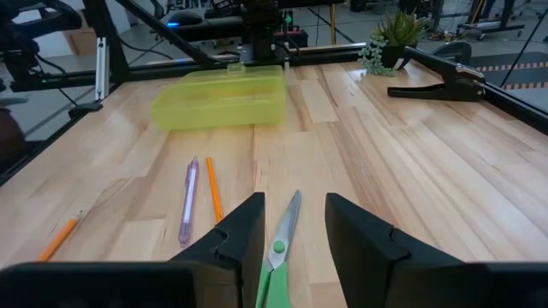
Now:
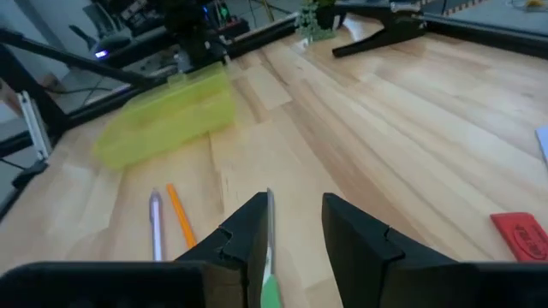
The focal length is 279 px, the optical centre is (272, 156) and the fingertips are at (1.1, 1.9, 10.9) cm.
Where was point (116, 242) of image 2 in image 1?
[151, 191]
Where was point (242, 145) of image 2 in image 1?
[283, 146]
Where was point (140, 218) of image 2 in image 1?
[177, 178]
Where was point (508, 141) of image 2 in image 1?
[531, 220]
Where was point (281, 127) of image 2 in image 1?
[322, 141]
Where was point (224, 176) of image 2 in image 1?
[260, 167]
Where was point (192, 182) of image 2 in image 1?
[229, 163]
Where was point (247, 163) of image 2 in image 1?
[283, 163]
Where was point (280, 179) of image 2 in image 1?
[311, 186]
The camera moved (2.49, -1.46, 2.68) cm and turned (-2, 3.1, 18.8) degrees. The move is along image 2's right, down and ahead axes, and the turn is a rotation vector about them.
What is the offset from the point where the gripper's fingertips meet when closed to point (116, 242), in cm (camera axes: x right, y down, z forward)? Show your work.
Same point in image 1: (151, 191)
Lens distortion: small
With the camera's turn undone = (151, 191) rotated by (2, -3.1, -18.8) degrees = (150, 222)
Disparity in x = 150 - 116 = 34 px
Pixels from centre = 150 - 272 = -122 px
Depth = (focal length · move right - pixels from centre · move ahead) / disparity = (279 · 2.49 - (-122) · 2.68) / 34 = (694.71 - (-326.96)) / 34 = 1021.67 / 34 = 30.0 cm
Right of the camera ≈ -17.0 cm
Down from the camera ≈ 9.4 cm
From the fingertips = (right, down, depth) - fingertips = (-17.0, 9.4, 30.0) - (1.1, 1.9, 10.9) = (-18.1, 7.5, 19.1) cm
Between the fingers? no
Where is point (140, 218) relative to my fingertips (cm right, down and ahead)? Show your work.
Same point in image 1: (177, 178)
Lens distortion: small
With the camera's turn undone = (177, 178) rotated by (2, -3.1, -18.8) degrees = (171, 201)
Disparity in x = 171 - 140 = 31 px
Pixels from centre = 171 - 272 = -101 px
Depth = (focal length · move right - pixels from centre · move ahead) / disparity = (279 · 2.49 - (-101) · 2.68) / 31 = (694.71 - (-270.68)) / 31 = 965.39 / 31 = 31.1 cm
Right of the camera = (x - centre x) · depth / focal length = (140 - 272) · 31.1 / 279 = -14.7 cm
Down from the camera = (y - centre y) · depth / focal length = (218 - 156) · 31.1 / 279 = 6.9 cm
From the fingertips = (right, down, depth) - fingertips = (-14.7, 6.9, 31.1) - (1.1, 1.9, 10.9) = (-15.8, 5.0, 20.2) cm
Between the fingers? no
